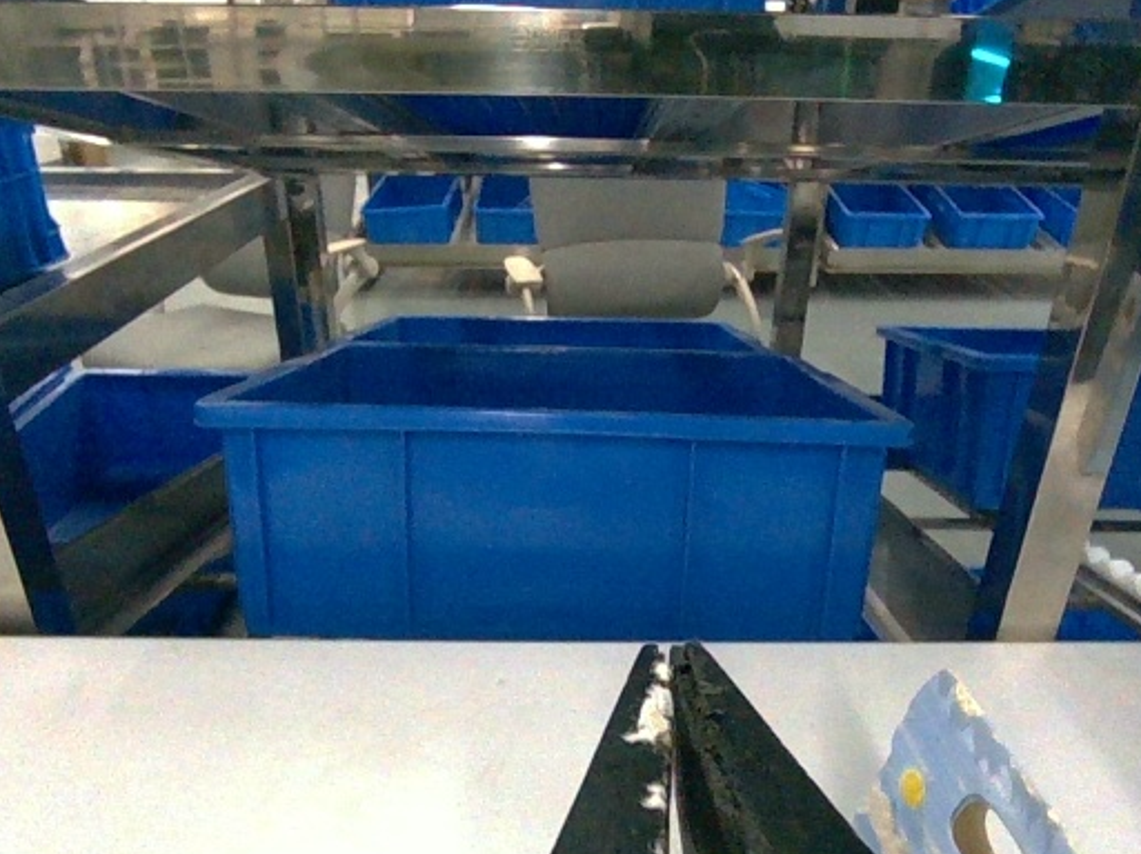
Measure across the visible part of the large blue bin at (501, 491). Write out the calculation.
True size ~ 43.9 cm
Opposite edges: (231, 488), (878, 497)
Size in pixels = sqrt((878 - 231)**2 + (497 - 488)**2) = 647 px
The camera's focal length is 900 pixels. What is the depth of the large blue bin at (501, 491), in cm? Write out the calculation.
Distance = focal length * true size / size in pixels = 900 * 43.9 / 647 = 61.1 cm
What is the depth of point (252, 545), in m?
0.62
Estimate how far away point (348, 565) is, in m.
0.62
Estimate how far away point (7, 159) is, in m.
0.73
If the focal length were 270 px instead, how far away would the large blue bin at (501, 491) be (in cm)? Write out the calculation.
Distance = focal length * true size / size in pixels = 270 * 43.9 / 647 = 18.3 cm
